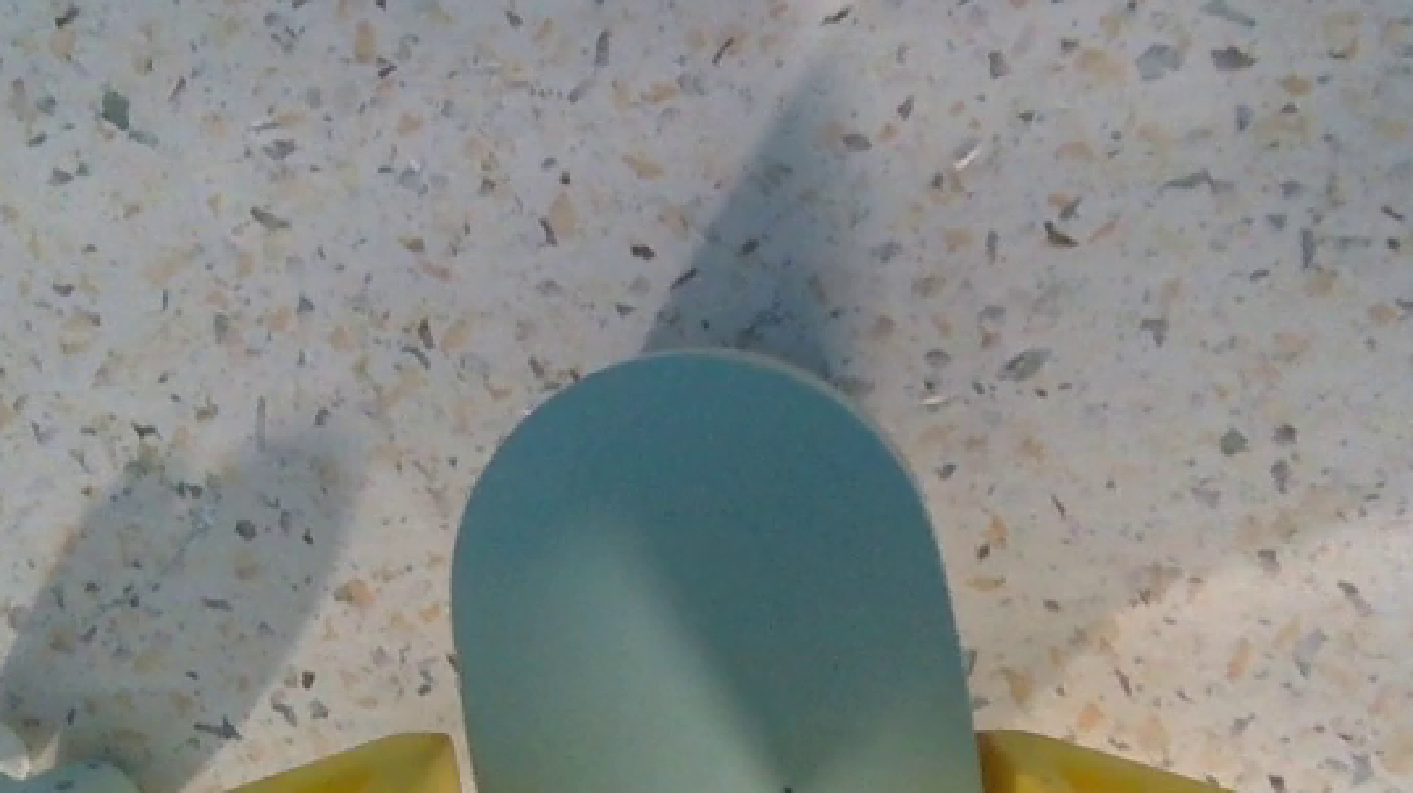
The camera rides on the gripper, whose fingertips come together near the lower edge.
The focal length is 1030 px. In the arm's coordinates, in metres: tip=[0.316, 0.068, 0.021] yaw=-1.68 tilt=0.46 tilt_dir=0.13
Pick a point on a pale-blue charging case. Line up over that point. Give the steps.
Pale-blue charging case: at (705, 655)
Spot straight below the gripper: (709, 786)
Offset right in the image ≈ 0.002 m
Offset up in the image ≈ 0.018 m
Image right, in the arm's axes = (cos(yaw), sin(yaw)) = (cos(-1.68), sin(-1.68)) = (-0.109, -0.994)
Image up, in the arm's axes = (-sin(yaw), cos(yaw)) = (0.994, -0.109)
Move = offset right × image right + offset up × image up = 0.002 × (-0.109, -0.994) + 0.018 × (0.994, -0.109) = (0.018, -0.004) m
New position = tip + move = (0.316, 0.068) + (0.018, -0.004) = (0.334, 0.064) m
Length of the move = √(0.018² + (-0.004)²) = 0.018 m
Lined up already (within 0.02 m)? 0.018 < 0.02, so yes
